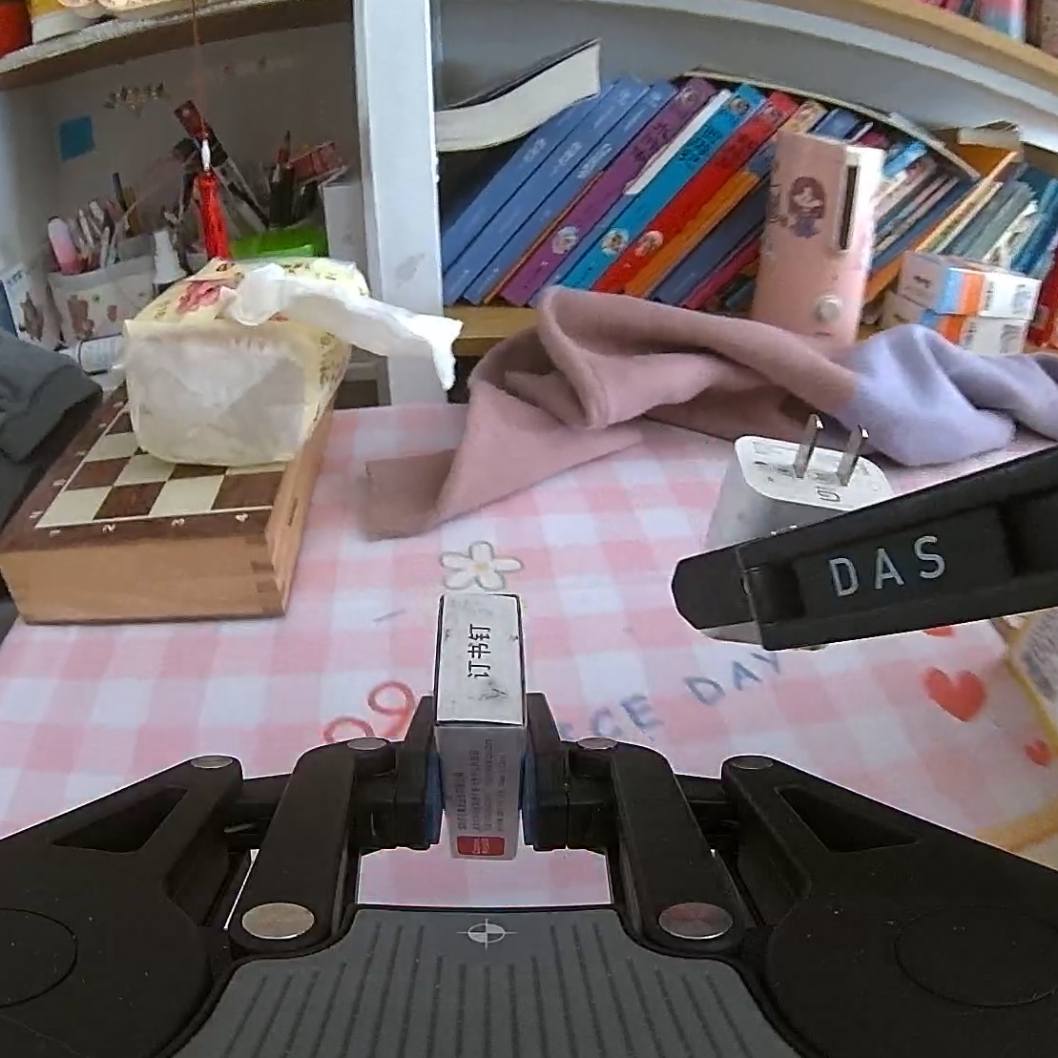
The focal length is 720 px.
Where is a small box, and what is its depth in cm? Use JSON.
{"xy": [479, 694], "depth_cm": 11.2}
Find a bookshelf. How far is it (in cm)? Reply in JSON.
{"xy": [679, 169], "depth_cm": 48.0}
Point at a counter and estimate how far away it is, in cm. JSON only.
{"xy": [183, 684], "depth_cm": 28.2}
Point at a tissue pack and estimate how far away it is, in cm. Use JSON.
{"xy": [231, 388], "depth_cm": 30.1}
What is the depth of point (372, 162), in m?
0.39
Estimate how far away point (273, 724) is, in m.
0.27
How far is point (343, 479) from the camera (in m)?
0.41
